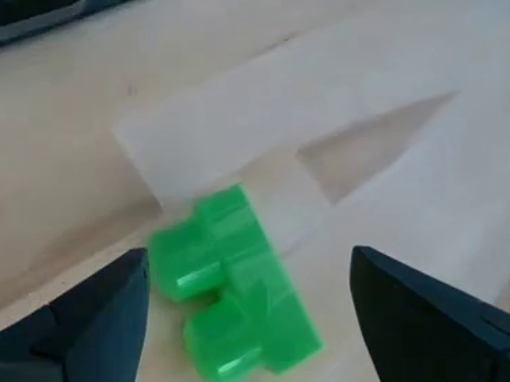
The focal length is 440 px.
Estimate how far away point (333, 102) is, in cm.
22.7
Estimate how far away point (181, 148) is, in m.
0.19
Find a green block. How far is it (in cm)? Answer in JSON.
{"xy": [214, 258], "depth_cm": 15.4}
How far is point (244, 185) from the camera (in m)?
0.20
